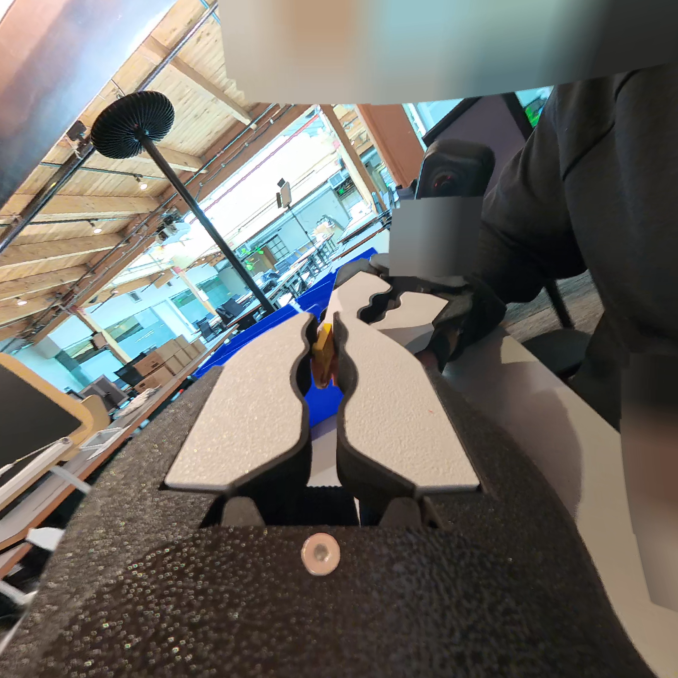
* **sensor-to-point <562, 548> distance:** 6 cm
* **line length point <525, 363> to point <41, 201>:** 485 cm
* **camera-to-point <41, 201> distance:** 332 cm
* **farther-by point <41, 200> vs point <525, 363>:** 303 cm
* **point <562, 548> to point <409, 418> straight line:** 4 cm
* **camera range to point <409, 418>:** 8 cm
